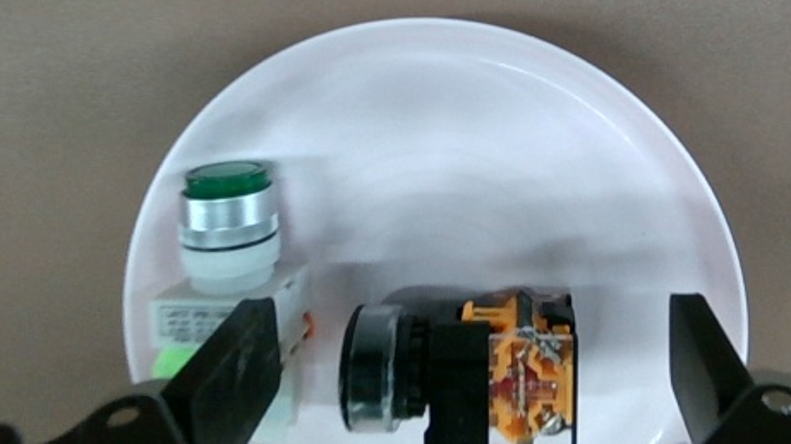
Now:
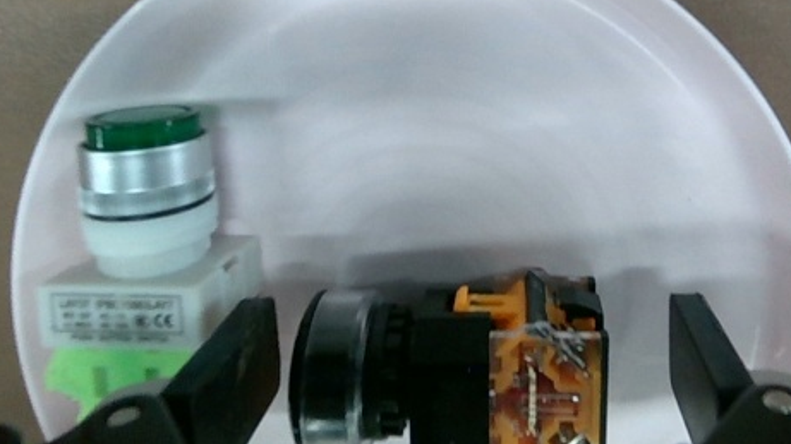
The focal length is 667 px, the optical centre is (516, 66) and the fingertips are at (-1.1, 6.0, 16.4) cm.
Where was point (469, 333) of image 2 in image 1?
[474, 336]
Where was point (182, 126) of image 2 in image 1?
[255, 179]
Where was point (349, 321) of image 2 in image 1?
[383, 328]
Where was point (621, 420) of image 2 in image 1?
[590, 404]
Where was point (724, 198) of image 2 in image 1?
[666, 231]
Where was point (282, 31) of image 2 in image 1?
[328, 107]
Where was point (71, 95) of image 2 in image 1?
[174, 156]
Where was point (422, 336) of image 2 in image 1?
[438, 339]
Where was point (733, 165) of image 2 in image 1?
[672, 206]
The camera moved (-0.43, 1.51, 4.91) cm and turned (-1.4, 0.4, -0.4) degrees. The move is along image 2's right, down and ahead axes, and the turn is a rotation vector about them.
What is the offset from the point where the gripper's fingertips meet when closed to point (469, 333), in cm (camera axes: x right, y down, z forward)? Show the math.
Match in image 1: (474, 336)
Lens distortion: small
Corrected for the turn = (474, 336) rotated by (1.4, -0.4, 0.4) degrees = (468, 317)
Parallax in y = 317 - 333 = -16 px
Pixels from centre = 317 - 66 = 251 px
Depth = (focal length · move down - pixels from centre · move ahead) / parallax = (667 · 1.51 - 251 · 4.91) / (-16) = (1007.17 - 1232.41) / (-16) = -225.24 / (-16) = 14.1 cm
Right of the camera = (x - centre x) · depth / focal length = (469 - 516) · 14.1 / 667 = -1.0 cm
Down from the camera = (y - centre y) · depth / focal length = (333 - 66) · 14.1 / 667 = 5.6 cm
Offset = (right, down, depth) - fingertips = (-1.0, 5.6, 14.1) - (-1.1, 6.0, 16.4) = (0.1, -0.4, -2.3) cm
Between the fingers? maybe
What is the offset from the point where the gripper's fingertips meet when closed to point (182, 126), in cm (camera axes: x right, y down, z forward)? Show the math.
Match in image 1: (255, 179)
Lens distortion: small
Corrected for the turn = (255, 179) rotated by (1.4, -0.4, 0.4) degrees = (250, 161)
Parallax in x = 250 - 182 = 68 px
Pixels from centre = 250 - 516 = -266 px
Depth = (focal length · move right - pixels from centre · move ahead) / parallax = (667 · (-0.43) - (-266) · 4.91) / 68 = (-286.81 - (-1306.06)) / 68 = 1019.25 / 68 = 15.0 cm
Right of the camera = (x - centre x) · depth / focal length = (182 - 516) · 15.0 / 667 = -7.5 cm
Down from the camera = (y - centre y) · depth / focal length = (126 - 66) · 15.0 / 667 = 1.3 cm
Offset = (right, down, depth) - fingertips = (-7.5, 1.3, 15.0) - (-1.1, 6.0, 16.4) = (-6.4, -4.7, -1.4) cm
Between the fingers? no
